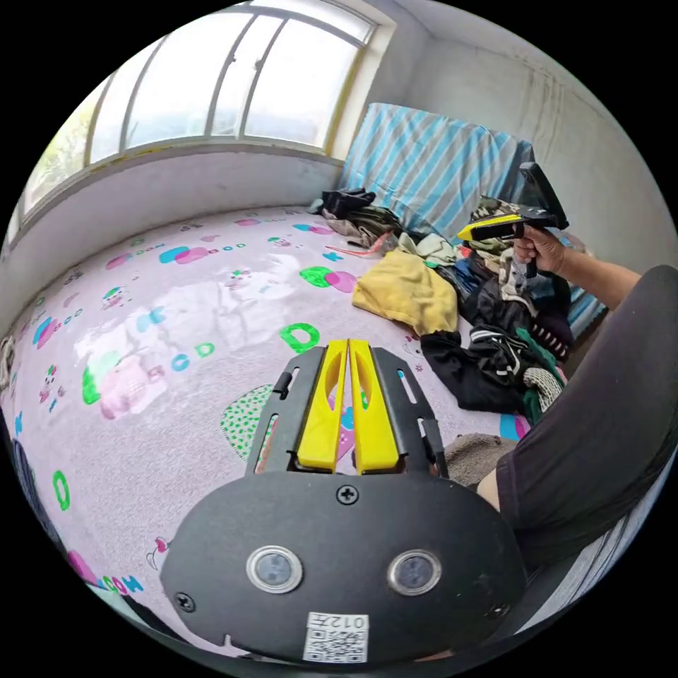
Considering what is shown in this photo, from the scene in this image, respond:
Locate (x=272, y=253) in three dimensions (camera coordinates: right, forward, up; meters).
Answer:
(-0.256, 0.690, 0.345)

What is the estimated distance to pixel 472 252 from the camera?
84.1 cm

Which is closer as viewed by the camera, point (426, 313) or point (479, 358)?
point (479, 358)

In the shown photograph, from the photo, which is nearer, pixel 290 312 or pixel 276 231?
pixel 290 312

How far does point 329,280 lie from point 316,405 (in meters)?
0.610

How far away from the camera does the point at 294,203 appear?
127.9 centimetres

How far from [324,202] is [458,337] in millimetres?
1122

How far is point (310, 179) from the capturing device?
120.2 cm

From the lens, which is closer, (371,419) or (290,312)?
(371,419)

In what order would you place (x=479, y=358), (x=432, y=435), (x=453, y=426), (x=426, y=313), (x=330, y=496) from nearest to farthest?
(x=330, y=496) → (x=432, y=435) → (x=453, y=426) → (x=479, y=358) → (x=426, y=313)

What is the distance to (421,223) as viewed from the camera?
103.4 cm

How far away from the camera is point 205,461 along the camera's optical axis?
225mm

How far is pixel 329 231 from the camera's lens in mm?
1014

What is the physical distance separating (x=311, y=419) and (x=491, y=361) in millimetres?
524

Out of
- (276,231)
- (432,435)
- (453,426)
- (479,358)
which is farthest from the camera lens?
(276,231)

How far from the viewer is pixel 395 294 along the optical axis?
1.807ft

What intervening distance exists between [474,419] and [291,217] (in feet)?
4.378

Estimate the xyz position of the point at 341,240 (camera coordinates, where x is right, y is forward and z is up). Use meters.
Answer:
(0.006, 0.936, 0.530)

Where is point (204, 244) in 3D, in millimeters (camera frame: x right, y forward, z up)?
(-570, 660, 422)

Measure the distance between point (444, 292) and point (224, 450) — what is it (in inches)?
30.70

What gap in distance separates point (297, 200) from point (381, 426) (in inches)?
66.56

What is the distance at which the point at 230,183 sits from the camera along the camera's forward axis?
86.4 cm

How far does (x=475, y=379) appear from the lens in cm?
41.8
